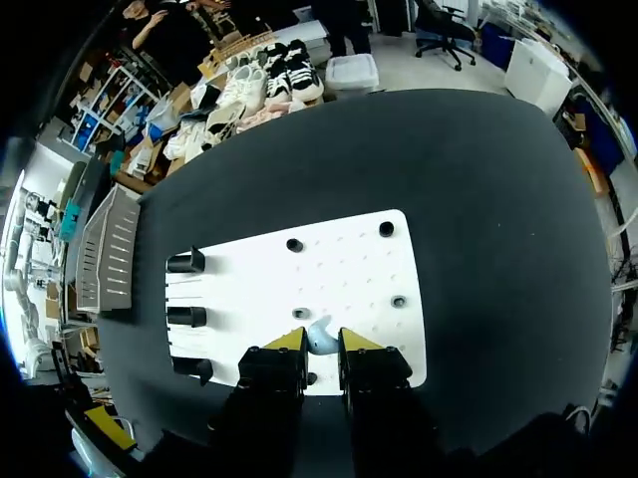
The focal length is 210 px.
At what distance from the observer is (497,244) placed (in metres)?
0.15

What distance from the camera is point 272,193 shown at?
0.22m

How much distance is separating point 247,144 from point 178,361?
0.950ft

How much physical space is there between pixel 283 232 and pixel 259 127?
18.0 centimetres

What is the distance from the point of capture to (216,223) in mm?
233

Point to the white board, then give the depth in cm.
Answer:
(338, 268), 17.8 cm

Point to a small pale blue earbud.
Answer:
(319, 337)

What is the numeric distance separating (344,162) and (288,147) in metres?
0.08

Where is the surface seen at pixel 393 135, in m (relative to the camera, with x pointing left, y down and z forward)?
(-0.079, -0.129, 0.204)

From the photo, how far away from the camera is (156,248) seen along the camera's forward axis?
0.26 meters

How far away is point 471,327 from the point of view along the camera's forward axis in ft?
0.47

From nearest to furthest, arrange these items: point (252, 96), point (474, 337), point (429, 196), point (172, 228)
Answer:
point (474, 337), point (429, 196), point (172, 228), point (252, 96)

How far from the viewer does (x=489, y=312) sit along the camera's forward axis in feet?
0.46

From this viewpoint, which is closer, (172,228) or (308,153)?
(308,153)

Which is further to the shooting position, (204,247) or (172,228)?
(172,228)

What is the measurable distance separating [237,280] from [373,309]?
0.13m

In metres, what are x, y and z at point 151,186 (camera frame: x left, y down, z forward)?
(1.156, -0.426, 1.013)

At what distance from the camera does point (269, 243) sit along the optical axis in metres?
0.20

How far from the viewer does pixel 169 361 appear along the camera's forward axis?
0.691 feet
